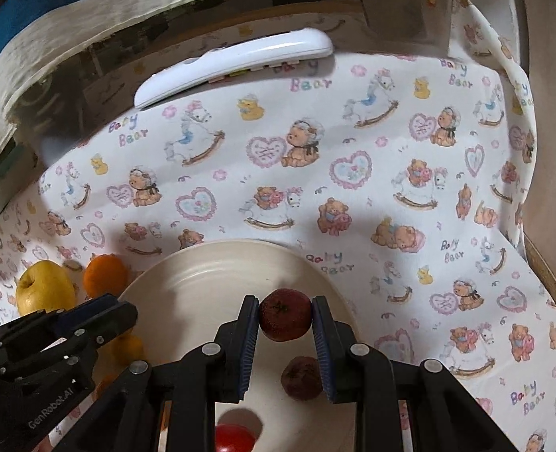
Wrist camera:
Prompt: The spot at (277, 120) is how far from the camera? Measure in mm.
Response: 159 millimeters.

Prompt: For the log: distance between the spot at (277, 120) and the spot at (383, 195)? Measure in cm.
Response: 10.9 centimeters.

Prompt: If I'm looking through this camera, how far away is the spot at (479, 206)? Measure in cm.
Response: 19.6 centimeters.

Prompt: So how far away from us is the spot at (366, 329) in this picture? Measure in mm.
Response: 144 millimeters.

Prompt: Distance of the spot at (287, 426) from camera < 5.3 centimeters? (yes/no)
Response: No.

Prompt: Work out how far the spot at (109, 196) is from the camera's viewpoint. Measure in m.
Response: 0.182 meters.

